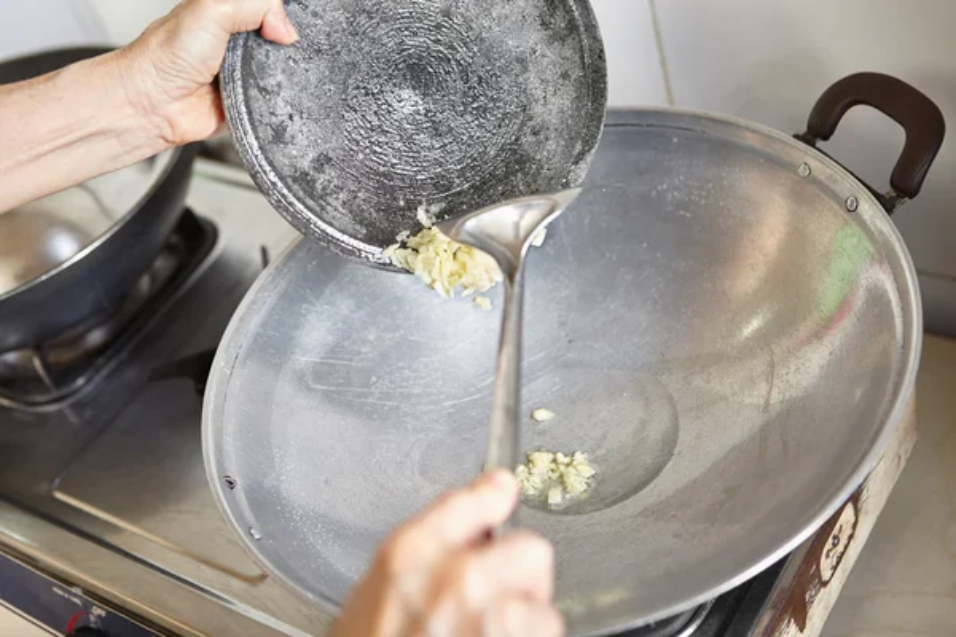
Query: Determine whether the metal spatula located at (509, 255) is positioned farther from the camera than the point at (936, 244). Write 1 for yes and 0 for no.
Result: 0
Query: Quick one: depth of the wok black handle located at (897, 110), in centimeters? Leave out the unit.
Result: 88.4
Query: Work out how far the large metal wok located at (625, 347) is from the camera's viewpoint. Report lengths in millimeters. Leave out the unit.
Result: 952
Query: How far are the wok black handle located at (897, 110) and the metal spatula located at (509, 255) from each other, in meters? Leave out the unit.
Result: 0.237
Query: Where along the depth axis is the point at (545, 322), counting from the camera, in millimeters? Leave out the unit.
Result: 981
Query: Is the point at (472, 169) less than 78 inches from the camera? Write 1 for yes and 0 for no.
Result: 1
